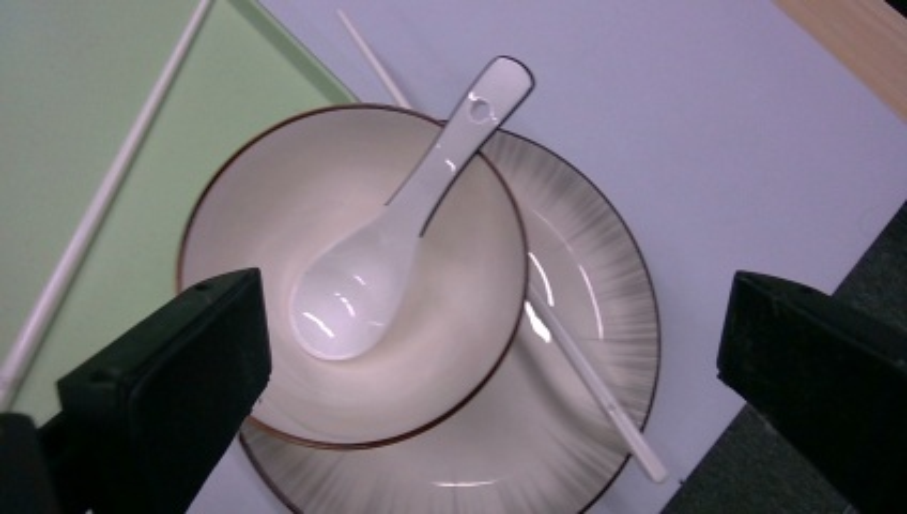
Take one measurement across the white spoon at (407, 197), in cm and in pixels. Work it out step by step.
True span ~ 12.9 cm
Edge pixels: (312, 354), (490, 62)
Apparent span = sqrt((490 - 312)**2 + (354 - 62)**2) = 342 px
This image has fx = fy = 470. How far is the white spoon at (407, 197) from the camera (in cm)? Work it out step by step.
Depth = focal length * true span / apparent span = 470 * 12.9 / 342 = 17.7 cm
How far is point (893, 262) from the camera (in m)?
0.929
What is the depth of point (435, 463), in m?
0.197
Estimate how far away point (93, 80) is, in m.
0.235
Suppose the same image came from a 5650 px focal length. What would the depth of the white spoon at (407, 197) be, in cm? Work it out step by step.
Depth = focal length * true span / apparent span = 5650 * 12.9 / 342 = 213.1 cm
